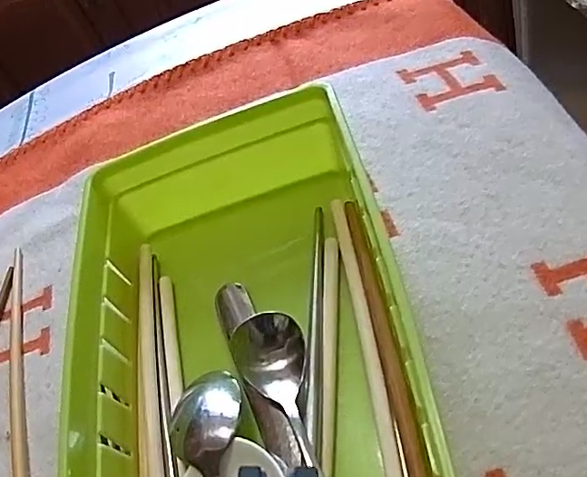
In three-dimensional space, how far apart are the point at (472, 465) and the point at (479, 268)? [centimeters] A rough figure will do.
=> It comes to 8 cm.
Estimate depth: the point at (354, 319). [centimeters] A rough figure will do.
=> 20 cm from the camera.
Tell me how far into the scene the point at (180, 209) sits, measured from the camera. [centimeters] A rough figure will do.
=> 27 cm from the camera.
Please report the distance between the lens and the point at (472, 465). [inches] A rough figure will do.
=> Maybe 6 in.
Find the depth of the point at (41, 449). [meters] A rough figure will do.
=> The point at (41, 449) sits about 0.22 m away.
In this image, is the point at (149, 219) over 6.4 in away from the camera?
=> yes
